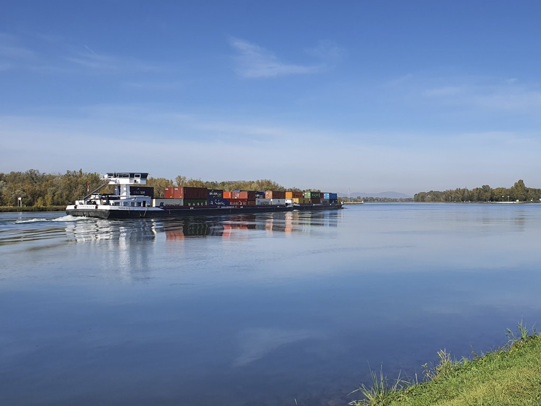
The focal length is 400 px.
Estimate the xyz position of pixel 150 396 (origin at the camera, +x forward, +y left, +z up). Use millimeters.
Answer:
(6547, 1976, -3183)

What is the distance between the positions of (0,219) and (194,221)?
29.1m

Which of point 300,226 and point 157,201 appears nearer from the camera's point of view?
point 300,226

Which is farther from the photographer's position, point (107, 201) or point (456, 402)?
point (107, 201)

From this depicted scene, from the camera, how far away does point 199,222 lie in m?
54.5

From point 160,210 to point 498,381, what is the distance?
2488 inches

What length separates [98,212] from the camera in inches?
2303

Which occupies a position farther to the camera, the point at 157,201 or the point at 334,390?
the point at 157,201

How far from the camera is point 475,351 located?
325 inches

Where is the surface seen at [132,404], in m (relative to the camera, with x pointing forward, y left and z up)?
(6.29, 2.17, -3.18)

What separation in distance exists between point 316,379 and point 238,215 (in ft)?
233

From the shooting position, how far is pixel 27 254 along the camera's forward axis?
23.1 metres

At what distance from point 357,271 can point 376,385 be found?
1167 cm

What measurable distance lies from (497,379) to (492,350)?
2799mm

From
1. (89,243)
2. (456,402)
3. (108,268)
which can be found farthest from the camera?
(89,243)

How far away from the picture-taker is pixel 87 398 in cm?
648

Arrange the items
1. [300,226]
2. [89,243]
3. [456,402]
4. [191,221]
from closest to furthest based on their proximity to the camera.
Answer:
1. [456,402]
2. [89,243]
3. [300,226]
4. [191,221]

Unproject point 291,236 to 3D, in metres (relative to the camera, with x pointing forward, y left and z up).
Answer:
(35.34, -1.90, -2.98)

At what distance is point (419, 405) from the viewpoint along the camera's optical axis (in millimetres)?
5477

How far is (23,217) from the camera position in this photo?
6506 cm

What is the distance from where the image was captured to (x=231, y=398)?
21.3ft

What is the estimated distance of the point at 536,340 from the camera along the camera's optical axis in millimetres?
7957

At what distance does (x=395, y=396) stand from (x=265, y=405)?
6.61 feet
